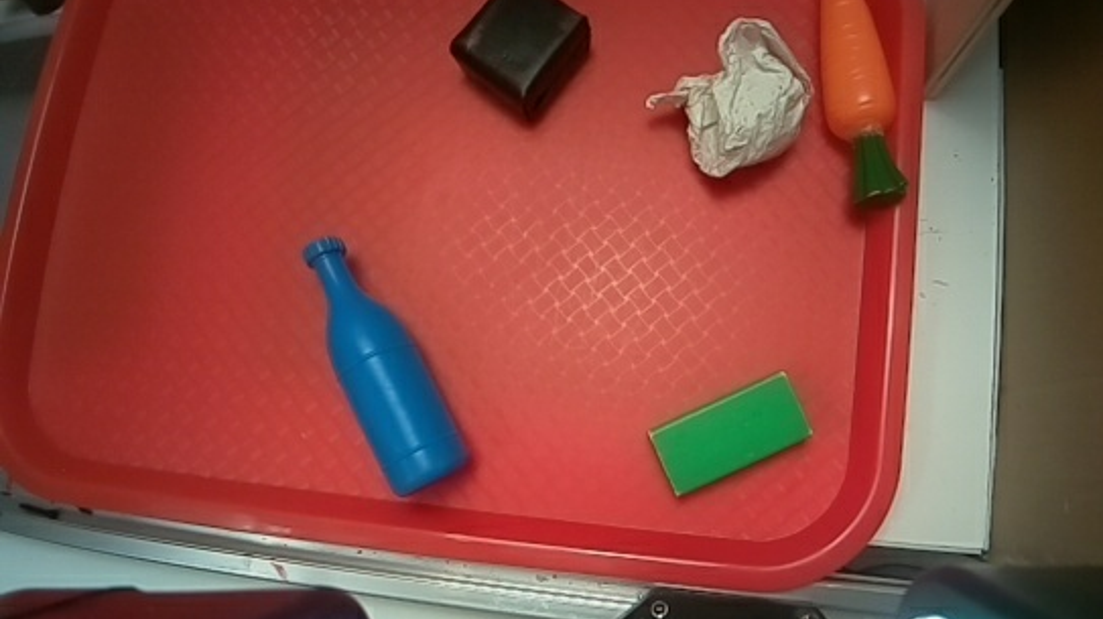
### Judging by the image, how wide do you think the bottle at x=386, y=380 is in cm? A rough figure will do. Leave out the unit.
3

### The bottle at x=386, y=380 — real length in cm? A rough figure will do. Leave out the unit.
11

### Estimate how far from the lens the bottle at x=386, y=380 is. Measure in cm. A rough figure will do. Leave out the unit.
27

